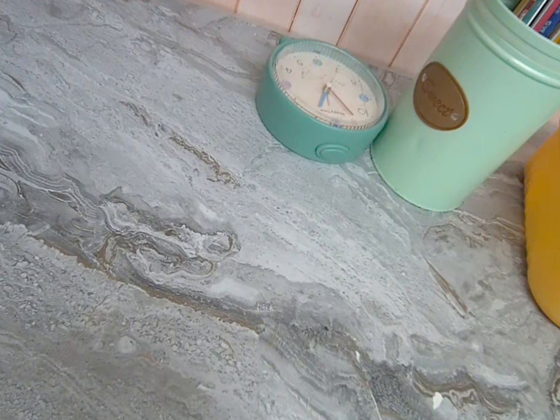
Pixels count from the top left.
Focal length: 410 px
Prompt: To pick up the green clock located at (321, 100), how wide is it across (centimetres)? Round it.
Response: 11 centimetres.

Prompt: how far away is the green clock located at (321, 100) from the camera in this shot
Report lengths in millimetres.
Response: 366 millimetres.

